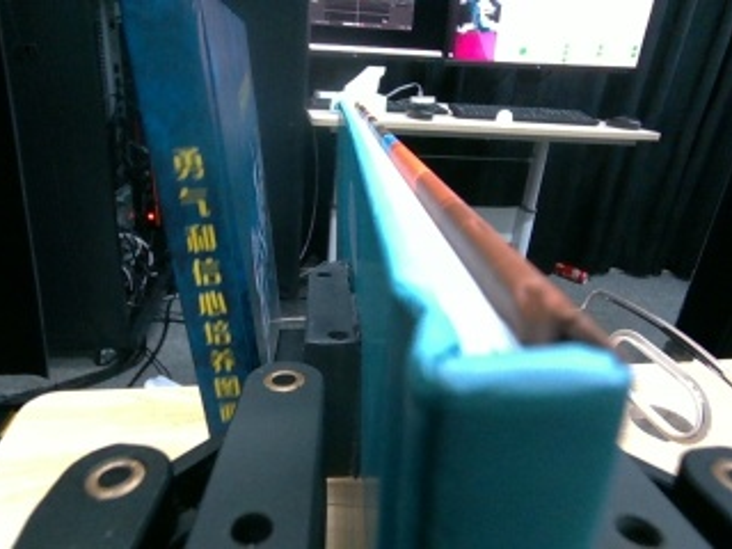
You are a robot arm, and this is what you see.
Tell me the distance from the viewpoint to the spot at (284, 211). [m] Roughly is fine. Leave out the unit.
1.6

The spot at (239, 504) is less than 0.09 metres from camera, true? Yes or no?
Yes

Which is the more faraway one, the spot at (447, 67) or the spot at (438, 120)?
spot at (447, 67)

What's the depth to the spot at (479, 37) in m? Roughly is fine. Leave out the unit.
1.7

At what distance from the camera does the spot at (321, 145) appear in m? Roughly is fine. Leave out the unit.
1.8

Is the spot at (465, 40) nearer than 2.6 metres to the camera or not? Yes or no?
Yes

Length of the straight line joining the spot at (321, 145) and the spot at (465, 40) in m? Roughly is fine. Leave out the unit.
0.6

